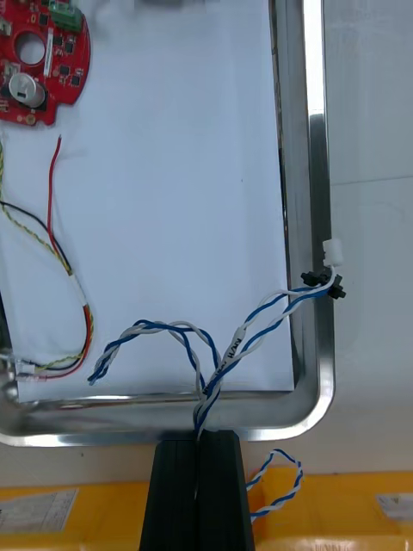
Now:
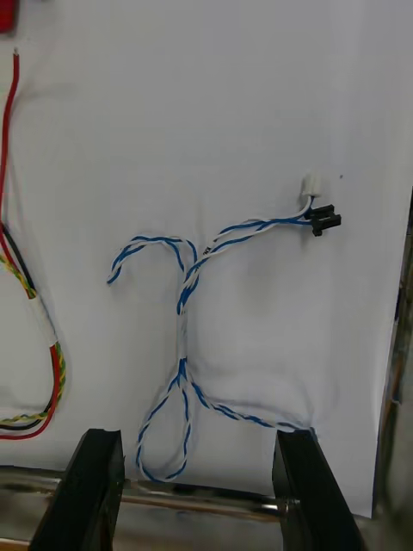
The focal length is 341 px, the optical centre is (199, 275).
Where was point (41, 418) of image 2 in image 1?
[79, 357]
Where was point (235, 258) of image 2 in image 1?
[189, 236]
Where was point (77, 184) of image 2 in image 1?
[94, 203]
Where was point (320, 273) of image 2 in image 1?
[239, 239]
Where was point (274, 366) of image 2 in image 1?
[221, 300]
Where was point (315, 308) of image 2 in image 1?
[239, 260]
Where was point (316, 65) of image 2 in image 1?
[218, 128]
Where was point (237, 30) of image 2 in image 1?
[175, 114]
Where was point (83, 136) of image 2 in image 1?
[96, 176]
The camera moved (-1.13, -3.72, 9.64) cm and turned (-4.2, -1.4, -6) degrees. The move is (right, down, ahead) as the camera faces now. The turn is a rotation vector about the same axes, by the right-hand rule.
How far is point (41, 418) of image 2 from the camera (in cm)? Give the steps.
Same point in image 1: (79, 357)
Lens distortion: small
Corrected for the turn = (79, 357) rotated by (4.2, 1.4, 6) degrees = (83, 318)
Disparity in y = 318 - 418 = -100 px
Pixels from centre = 318 - 275 = 43 px
Depth = (focal length * move down - pixels from centre * move ahead) / disparity = (341 * (-3.72) - 43 * 9.64) / (-100) = (-1268.52 - 414.52) / (-100) = -1683.04 / (-100) = 16.8 cm
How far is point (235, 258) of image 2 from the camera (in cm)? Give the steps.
Same point in image 1: (189, 236)
Lens distortion: small
Corrected for the turn = (189, 236) rotated by (4.2, 1.4, 6) degrees = (203, 210)
Disparity in y = 210 - 258 = -48 px
Pixels from centre = 210 - 275 = -65 px
Depth = (focal length * move down - pixels from centre * move ahead) / disparity = (341 * (-3.72) - (-65) * 9.64) / (-48) = (-1268.52 - (-626.6)) / (-48) = -641.92 / (-48) = 13.4 cm
